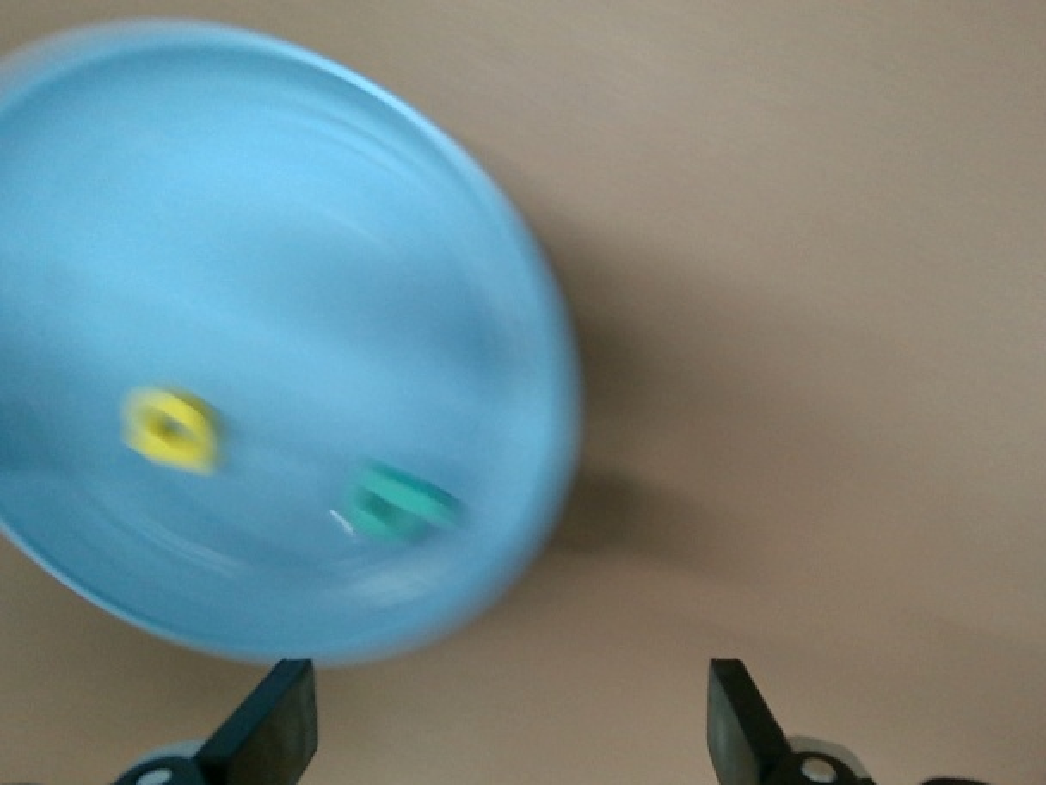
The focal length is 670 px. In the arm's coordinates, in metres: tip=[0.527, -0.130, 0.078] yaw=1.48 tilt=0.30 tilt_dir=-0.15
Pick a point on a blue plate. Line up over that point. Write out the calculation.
Blue plate: pixel (260, 207)
Spot straight below the gripper: (527, 537)
Offset right in the picture: about -0.080 m
Offset up in the picture: about 0.105 m
Picture right, in the arm's axes = (cos(yaw), sin(yaw)) = (cos(1.48), sin(1.48)) = (0.091, 0.996)
Picture up, in the arm's axes = (-sin(yaw), cos(yaw)) = (-0.996, 0.091)
Move = offset right * picture right + offset up * picture up = -0.080 * (0.091, 0.996) + 0.105 * (-0.996, 0.091) = (-0.112, -0.070) m
New position = tip + move = (0.527, -0.130) + (-0.112, -0.070) = (0.415, -0.200) m
Length of the move = sqrt((-0.112)^2 + (-0.070)^2) = 0.132 m
Lined up to begin with (within 0.02 m)? 0.132 >= 0.02, so no
